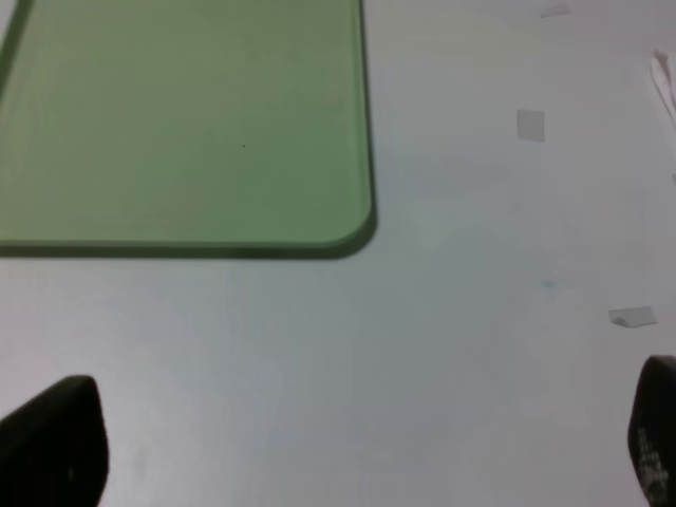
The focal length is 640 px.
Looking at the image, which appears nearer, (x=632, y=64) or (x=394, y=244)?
(x=394, y=244)

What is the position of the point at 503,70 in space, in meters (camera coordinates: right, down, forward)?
(0.126, -0.137, 0.492)

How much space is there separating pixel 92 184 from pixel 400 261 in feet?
0.669

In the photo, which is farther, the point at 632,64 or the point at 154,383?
the point at 632,64

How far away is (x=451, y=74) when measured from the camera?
48.6 centimetres

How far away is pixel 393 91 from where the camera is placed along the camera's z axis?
0.474 metres

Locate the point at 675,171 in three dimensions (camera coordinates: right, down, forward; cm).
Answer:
(23.5, -5.4, 45.0)

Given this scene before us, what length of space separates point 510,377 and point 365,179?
6.10 inches

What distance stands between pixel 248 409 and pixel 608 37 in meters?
0.405

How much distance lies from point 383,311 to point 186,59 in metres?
0.244

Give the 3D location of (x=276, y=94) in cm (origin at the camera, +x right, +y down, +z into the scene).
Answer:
(-4.4, -11.3, 46.6)

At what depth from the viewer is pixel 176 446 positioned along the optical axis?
1.106 feet

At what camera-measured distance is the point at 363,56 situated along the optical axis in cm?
49.1

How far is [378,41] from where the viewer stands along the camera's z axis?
500mm

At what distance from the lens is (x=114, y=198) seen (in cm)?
41.2

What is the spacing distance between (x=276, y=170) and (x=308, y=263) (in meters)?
0.074

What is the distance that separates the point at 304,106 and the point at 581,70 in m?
0.216

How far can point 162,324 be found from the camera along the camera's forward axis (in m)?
0.371

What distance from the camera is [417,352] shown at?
37.1cm

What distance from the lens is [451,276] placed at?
39.8cm

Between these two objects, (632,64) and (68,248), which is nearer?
(68,248)
